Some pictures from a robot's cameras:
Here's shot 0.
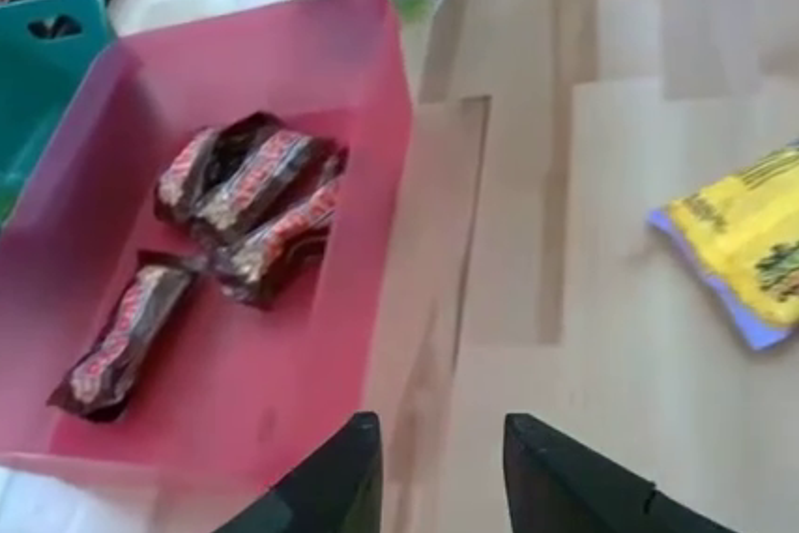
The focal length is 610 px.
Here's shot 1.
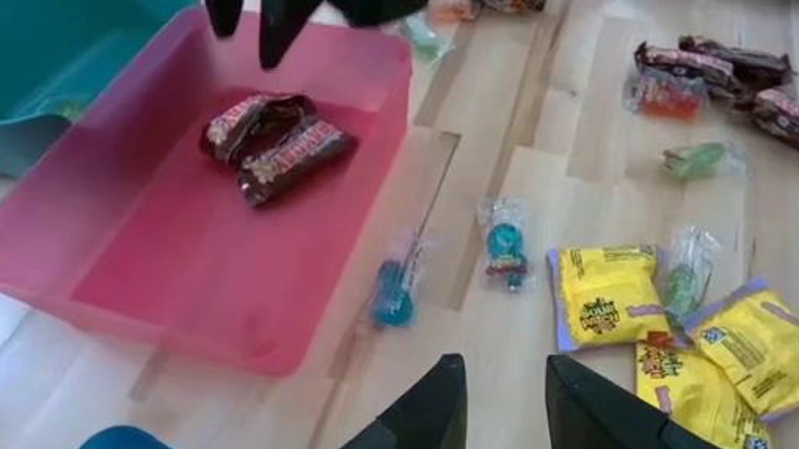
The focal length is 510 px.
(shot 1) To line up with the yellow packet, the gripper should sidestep right.
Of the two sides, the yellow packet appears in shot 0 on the right.
